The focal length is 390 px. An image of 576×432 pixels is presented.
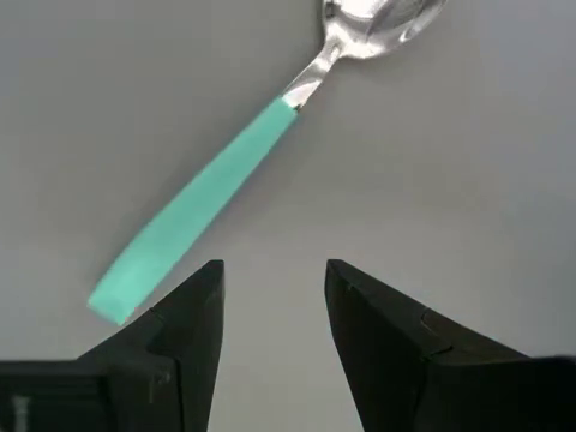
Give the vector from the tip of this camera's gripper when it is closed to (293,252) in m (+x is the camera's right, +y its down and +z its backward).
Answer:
(0.003, -0.001, -0.068)

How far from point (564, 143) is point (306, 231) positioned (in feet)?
0.408

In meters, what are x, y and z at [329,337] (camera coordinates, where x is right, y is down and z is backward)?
(0.020, 0.060, -0.197)

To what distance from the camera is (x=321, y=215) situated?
0.574ft

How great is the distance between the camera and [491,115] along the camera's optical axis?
17.7 cm

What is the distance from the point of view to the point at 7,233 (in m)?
0.148

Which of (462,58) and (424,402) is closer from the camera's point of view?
(424,402)

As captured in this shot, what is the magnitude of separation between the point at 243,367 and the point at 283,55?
0.145 m

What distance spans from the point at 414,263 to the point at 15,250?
17.9cm

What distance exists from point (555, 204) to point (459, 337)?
0.164 metres

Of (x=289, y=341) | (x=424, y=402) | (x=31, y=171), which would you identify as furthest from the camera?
(x=289, y=341)

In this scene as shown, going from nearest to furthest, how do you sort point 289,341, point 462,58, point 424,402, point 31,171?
1. point 424,402
2. point 31,171
3. point 462,58
4. point 289,341

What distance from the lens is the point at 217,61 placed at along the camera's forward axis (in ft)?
0.479

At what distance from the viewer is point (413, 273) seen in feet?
0.639

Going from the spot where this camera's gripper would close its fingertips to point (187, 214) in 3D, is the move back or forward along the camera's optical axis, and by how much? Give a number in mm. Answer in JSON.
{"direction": "forward", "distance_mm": 43}

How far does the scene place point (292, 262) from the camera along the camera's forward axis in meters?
0.179

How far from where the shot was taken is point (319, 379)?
0.204 metres

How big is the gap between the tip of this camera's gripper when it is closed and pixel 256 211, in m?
0.063

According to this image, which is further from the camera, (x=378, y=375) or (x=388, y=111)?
(x=388, y=111)

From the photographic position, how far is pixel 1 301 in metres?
0.156

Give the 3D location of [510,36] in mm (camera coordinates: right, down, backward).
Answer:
(91, -74, -168)

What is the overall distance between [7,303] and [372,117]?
0.575 feet

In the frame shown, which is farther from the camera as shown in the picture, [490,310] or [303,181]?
[490,310]

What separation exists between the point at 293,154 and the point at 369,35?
5.4cm

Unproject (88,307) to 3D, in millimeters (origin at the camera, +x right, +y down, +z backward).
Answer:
(-89, 41, -165)

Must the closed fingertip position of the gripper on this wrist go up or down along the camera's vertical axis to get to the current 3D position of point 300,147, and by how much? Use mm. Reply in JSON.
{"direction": "up", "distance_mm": 46}

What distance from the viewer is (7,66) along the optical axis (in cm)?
13.0
